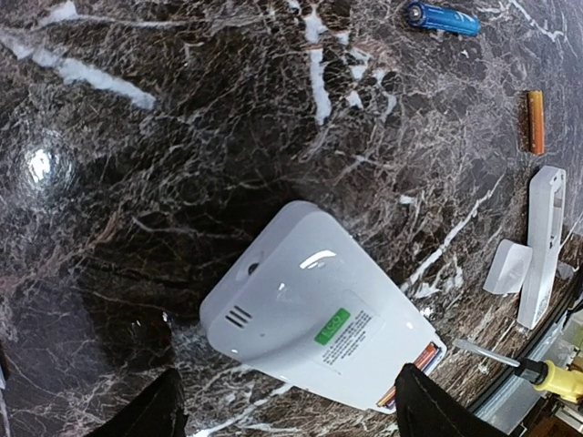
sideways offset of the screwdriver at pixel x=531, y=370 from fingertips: 13.7 cm right
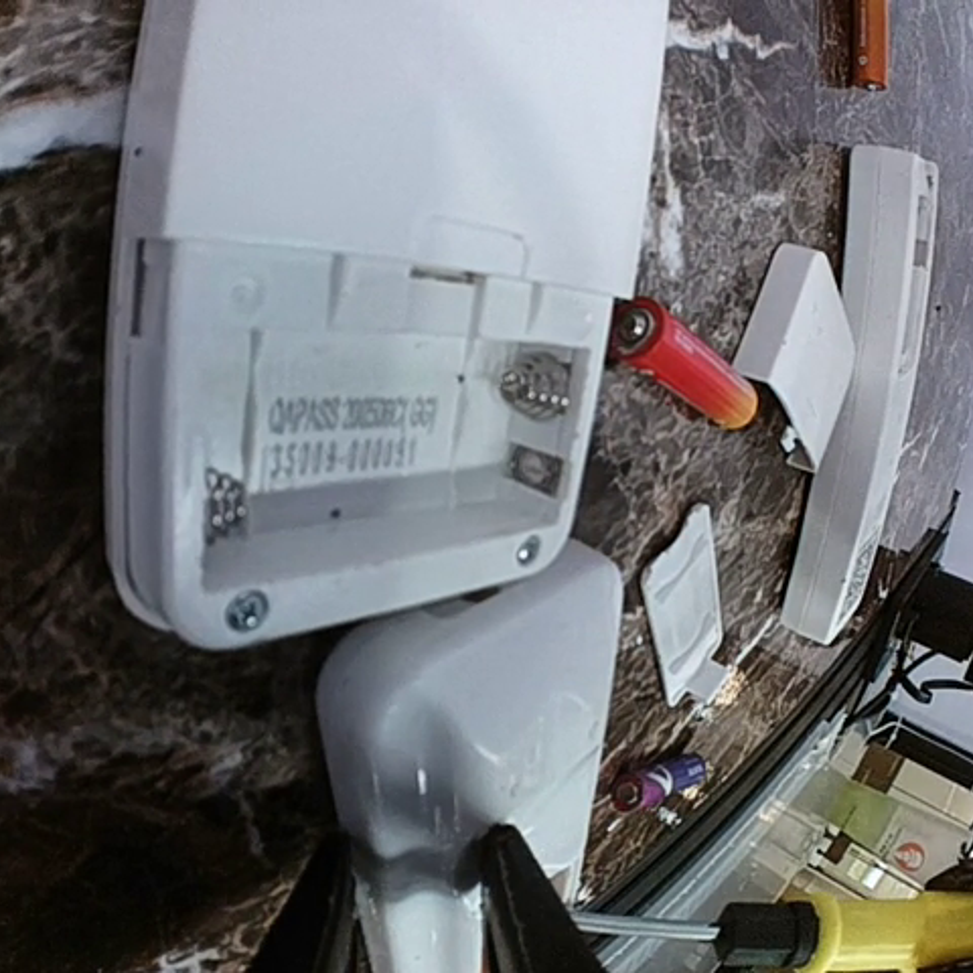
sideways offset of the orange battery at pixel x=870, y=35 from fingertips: 11.9 cm right
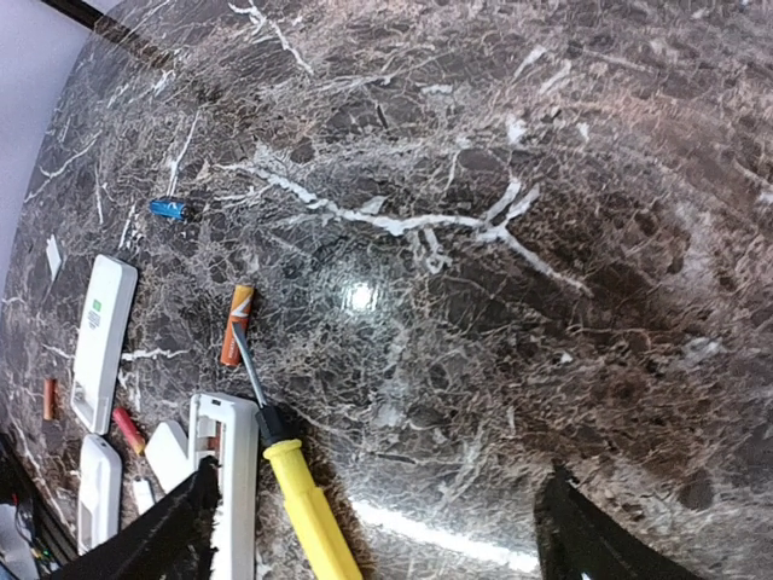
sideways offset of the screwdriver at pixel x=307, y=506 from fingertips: 3.1 cm left
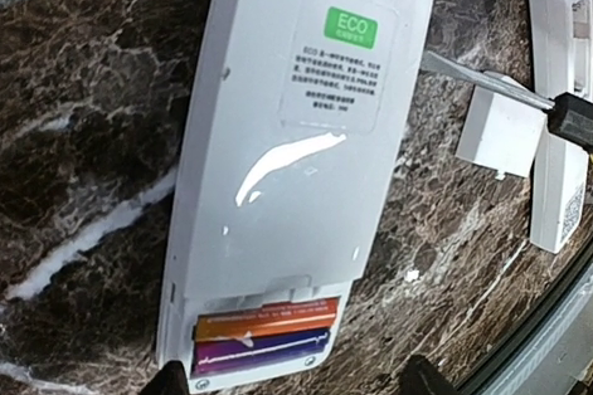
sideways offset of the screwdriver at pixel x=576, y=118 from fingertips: 7.8 cm right
